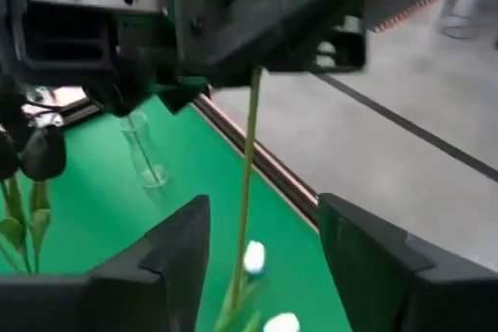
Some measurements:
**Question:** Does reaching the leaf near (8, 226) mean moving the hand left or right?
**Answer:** left

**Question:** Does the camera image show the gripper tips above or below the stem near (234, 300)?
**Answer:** above

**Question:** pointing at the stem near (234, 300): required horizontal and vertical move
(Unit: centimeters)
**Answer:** 0.2 cm to the left, 28.0 cm down

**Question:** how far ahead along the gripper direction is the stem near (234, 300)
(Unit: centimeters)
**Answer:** roughly 23.8 cm

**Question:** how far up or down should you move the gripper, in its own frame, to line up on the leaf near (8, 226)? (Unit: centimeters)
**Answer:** 11.0 cm down

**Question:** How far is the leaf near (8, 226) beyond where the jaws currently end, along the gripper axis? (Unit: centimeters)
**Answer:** roughly 15.8 cm

